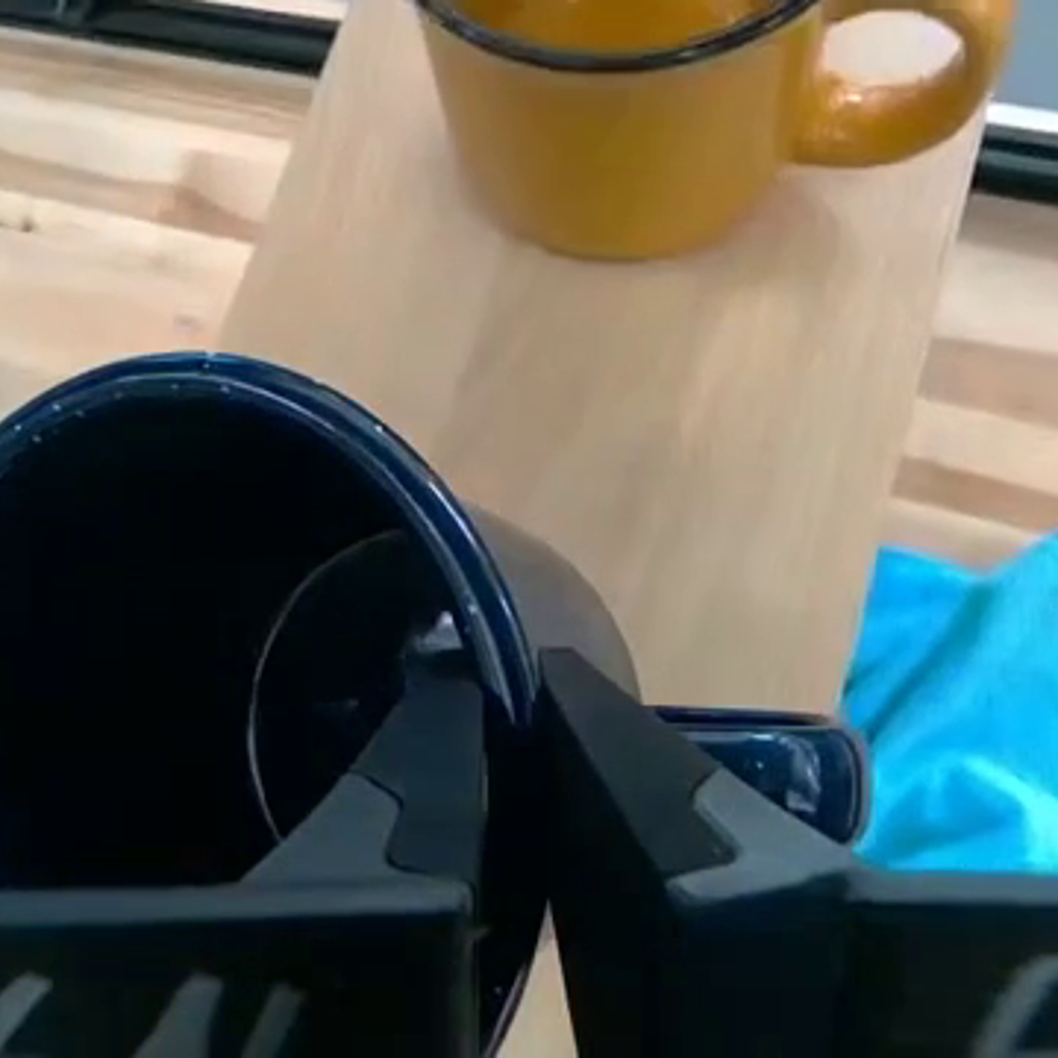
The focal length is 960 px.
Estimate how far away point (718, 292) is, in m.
0.272
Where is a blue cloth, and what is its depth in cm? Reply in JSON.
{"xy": [1047, 777], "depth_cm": 33.6}
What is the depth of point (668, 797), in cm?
7.1
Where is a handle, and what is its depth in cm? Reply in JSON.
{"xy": [871, 121], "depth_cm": 23.9}
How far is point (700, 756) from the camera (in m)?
0.078
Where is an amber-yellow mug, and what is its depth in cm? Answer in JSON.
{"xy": [636, 107], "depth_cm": 19.7}
